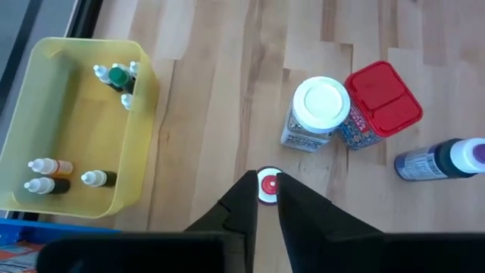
Measuring distance in pixels from the image's bottom edge, which of the red-capped bottle @ (269, 186) or the white-lidded spice jar is closer? Answer: The red-capped bottle
Suppose the picture is rotated 360 degrees. Which side of the gripper would the white-lidded spice jar then be on, right or left? Answer: Right
